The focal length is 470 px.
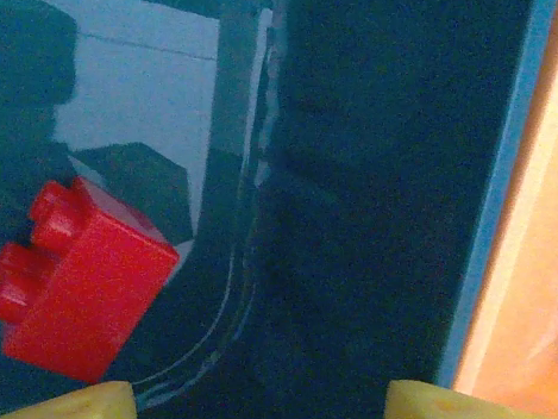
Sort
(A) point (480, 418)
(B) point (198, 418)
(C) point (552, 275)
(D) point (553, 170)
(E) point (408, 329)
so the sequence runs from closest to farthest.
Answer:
(A) point (480, 418) → (E) point (408, 329) → (B) point (198, 418) → (D) point (553, 170) → (C) point (552, 275)

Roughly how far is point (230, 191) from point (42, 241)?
5.5 centimetres

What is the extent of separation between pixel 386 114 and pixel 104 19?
66 mm

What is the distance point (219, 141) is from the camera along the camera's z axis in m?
0.12

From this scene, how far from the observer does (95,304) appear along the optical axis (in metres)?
0.09

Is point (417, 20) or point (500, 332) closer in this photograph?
point (417, 20)

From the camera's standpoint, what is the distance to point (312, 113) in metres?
0.12

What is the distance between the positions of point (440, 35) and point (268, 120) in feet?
0.17

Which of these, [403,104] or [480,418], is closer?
[480,418]

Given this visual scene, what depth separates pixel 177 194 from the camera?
0.392 ft

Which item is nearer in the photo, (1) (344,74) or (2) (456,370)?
(2) (456,370)

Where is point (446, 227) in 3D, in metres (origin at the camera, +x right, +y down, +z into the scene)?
(0.031, 0.003, 0.088)

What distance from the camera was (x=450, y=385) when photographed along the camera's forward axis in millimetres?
91

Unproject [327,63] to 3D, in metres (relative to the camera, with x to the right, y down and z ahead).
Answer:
(0.012, -0.036, 0.116)

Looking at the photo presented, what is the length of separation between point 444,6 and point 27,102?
8.8 centimetres

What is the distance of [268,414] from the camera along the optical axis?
0.416ft

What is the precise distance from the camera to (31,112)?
0.10 meters

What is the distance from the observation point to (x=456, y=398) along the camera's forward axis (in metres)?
0.08

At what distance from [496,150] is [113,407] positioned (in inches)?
3.11

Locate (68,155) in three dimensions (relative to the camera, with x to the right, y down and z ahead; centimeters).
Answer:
(-4.8, -1.2, 10.5)

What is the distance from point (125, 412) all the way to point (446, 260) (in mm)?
66

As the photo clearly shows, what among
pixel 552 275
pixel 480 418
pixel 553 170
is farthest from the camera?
pixel 552 275

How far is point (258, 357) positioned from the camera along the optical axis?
0.14 m
